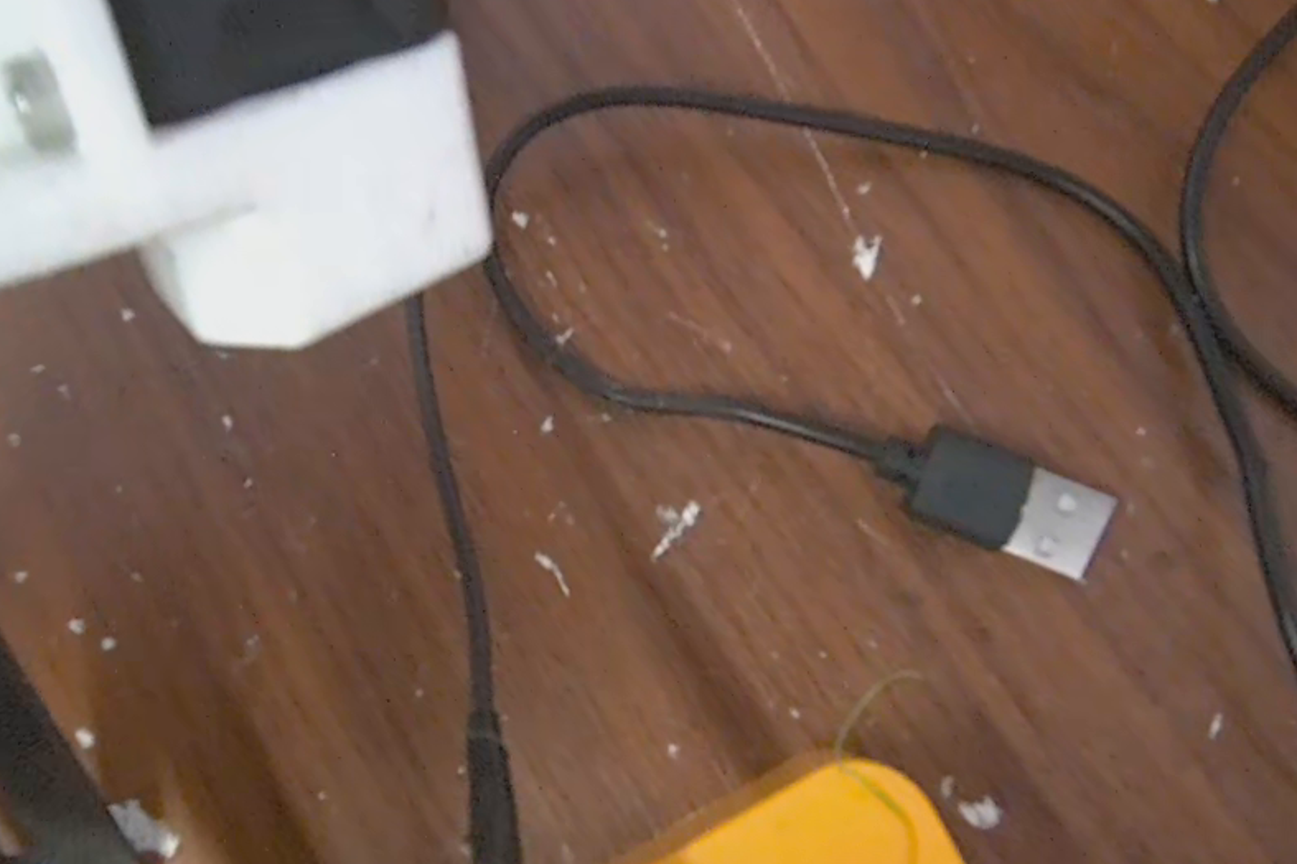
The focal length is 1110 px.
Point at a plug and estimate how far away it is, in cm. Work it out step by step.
Position in the image: (981, 492)
Edge pixels: (892, 456), (1100, 543)
Size in pixels = √((1100 - 892)² + (543 - 456)²) = 225 px
True size ≈ 3.1 cm
Depth = focal length · true size / size in pixels = 1110 · 3.1 / 225 = 15.3 cm
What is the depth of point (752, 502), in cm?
16.9
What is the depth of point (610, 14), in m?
0.185
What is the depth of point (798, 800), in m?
0.134
